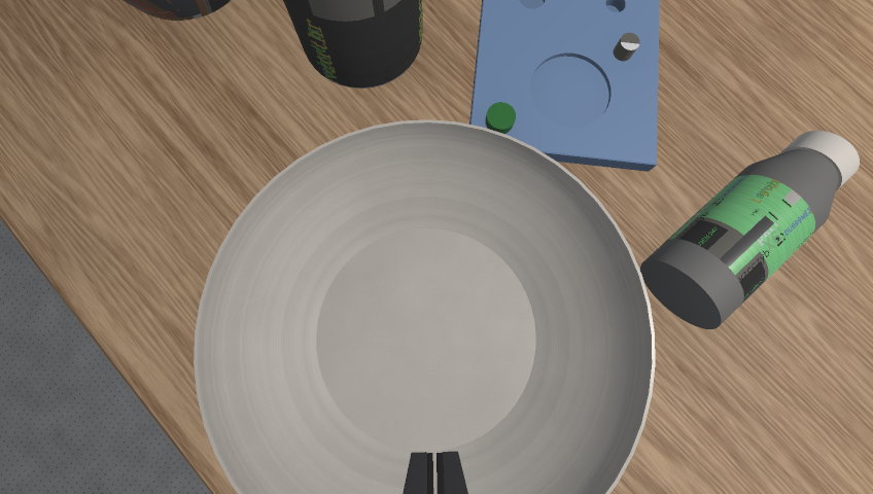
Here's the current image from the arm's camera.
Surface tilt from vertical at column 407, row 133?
~19°.
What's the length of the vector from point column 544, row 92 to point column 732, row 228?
~11.4cm.
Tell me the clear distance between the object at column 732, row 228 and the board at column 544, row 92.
~3.0cm.
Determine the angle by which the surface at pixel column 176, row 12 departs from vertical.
~17°.
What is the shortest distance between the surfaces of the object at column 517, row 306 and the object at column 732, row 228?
~2.1cm.
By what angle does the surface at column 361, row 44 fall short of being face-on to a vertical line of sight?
~90°.
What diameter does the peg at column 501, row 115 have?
~1.5cm.
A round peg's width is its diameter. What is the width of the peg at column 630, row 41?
~1.0cm.
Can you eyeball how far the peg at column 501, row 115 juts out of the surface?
~0.7cm.
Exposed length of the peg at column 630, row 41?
~1.0cm.
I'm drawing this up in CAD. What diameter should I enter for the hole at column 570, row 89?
~4.3cm.
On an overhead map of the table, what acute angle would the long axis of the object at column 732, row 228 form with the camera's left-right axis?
~41°.
